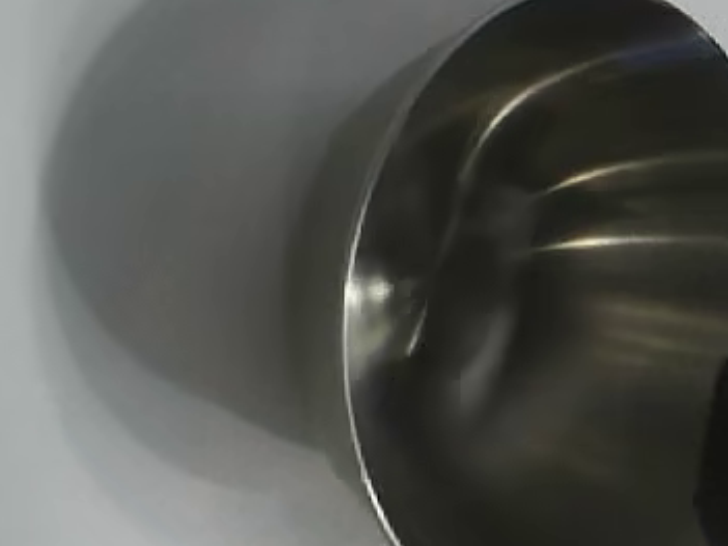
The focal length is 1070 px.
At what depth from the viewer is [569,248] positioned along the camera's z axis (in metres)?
0.442

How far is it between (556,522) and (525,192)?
128mm

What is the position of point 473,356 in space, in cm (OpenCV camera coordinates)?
(4.5, 3.4, 44.4)

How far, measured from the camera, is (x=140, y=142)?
0.374m

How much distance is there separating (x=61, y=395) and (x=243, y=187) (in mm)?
101

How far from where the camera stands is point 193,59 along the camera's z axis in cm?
38.6

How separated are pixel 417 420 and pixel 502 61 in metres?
0.148

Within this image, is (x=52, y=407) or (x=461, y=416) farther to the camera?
(x=461, y=416)

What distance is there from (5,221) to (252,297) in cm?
10.2

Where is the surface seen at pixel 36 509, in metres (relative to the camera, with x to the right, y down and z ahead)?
(-0.108, 0.077, 0.359)

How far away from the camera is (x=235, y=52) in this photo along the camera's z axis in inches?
15.65

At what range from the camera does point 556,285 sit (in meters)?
0.445

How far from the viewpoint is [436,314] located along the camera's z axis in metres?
0.446

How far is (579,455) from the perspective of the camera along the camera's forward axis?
1.385 ft

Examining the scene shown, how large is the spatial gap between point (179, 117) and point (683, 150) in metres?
0.193

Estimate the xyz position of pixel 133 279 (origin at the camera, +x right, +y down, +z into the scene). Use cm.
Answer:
(-8.1, 0.2, 37.7)

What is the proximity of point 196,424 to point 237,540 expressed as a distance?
0.050m

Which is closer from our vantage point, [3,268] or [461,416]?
[3,268]

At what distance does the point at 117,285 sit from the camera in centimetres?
37.3

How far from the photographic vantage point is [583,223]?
43.8 cm
